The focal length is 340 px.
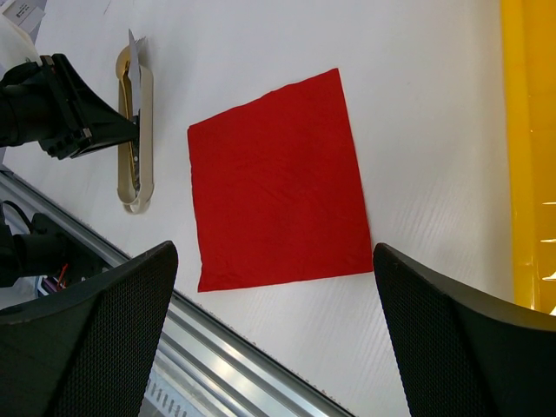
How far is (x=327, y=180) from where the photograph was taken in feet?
1.081

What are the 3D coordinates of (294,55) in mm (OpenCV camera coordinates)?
(16, -163, 360)

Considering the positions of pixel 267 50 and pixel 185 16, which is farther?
pixel 185 16

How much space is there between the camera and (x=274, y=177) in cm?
35.9

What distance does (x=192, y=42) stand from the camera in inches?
17.10

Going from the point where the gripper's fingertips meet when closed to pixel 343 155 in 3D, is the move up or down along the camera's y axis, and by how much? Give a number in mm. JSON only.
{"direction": "up", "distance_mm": 68}

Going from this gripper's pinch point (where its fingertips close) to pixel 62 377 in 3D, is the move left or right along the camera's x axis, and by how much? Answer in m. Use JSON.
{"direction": "left", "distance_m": 0.044}

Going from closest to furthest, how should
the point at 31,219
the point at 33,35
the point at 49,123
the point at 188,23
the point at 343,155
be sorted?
1. the point at 343,155
2. the point at 49,123
3. the point at 188,23
4. the point at 31,219
5. the point at 33,35

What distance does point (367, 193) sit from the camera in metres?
0.311

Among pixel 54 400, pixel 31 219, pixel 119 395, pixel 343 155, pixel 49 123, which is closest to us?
pixel 54 400

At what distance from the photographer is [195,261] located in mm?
402

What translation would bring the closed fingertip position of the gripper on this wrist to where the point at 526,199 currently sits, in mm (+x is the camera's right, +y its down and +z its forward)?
(152, -23, 54)

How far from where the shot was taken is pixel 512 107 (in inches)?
8.32

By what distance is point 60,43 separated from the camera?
0.591 meters

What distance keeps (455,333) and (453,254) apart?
0.708 ft

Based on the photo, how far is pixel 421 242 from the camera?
0.285 metres

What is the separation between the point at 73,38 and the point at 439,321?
27.52 inches

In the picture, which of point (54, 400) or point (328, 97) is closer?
point (54, 400)

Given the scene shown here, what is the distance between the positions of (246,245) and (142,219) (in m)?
0.172

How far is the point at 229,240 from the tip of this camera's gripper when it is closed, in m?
0.237

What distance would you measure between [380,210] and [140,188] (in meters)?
0.297

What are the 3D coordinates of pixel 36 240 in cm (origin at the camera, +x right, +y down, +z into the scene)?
(-34.8, 4.6, 48.3)

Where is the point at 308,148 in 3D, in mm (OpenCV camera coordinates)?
(30, -59, 342)

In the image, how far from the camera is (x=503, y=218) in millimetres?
258

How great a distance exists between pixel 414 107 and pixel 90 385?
0.301 m

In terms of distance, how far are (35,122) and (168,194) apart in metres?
0.157
